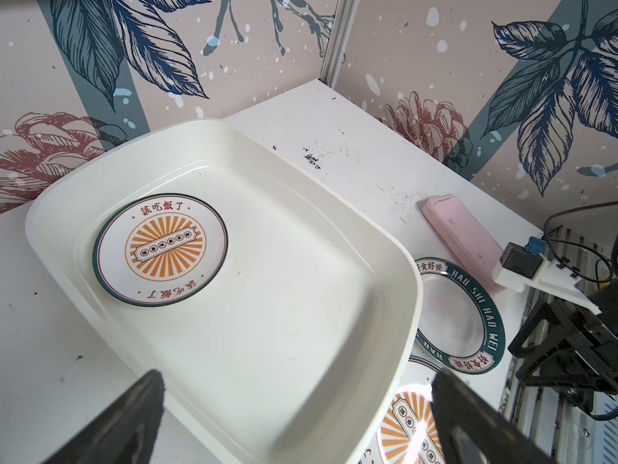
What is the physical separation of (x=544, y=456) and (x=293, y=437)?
0.321 m

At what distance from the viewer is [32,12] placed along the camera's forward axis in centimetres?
30.9

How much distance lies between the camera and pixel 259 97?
698 millimetres

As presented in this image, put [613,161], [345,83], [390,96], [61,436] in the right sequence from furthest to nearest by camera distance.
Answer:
[345,83] > [390,96] > [613,161] > [61,436]

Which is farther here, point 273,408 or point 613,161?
point 613,161

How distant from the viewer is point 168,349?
34.0 centimetres

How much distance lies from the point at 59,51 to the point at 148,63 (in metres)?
0.124

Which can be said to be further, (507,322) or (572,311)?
(507,322)

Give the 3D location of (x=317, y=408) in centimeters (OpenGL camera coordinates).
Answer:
(1.0, -20.5, -34.5)

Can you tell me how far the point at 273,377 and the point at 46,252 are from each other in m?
0.296

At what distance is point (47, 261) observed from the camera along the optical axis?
28.0 centimetres

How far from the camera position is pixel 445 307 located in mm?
477

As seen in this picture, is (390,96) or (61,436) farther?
(390,96)

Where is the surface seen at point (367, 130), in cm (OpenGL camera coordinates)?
(15.3, 25.0, -72.4)

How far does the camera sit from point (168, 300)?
1.155ft

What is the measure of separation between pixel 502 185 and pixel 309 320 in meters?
0.629

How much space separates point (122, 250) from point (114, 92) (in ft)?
0.818

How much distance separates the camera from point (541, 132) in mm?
610

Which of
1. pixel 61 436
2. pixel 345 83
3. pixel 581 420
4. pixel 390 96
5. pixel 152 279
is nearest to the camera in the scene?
pixel 61 436

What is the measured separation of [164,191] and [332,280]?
321 mm

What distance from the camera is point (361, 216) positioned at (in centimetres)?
42.2

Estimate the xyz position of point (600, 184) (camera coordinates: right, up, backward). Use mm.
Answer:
(611, 93, -599)

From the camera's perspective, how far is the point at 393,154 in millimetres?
691
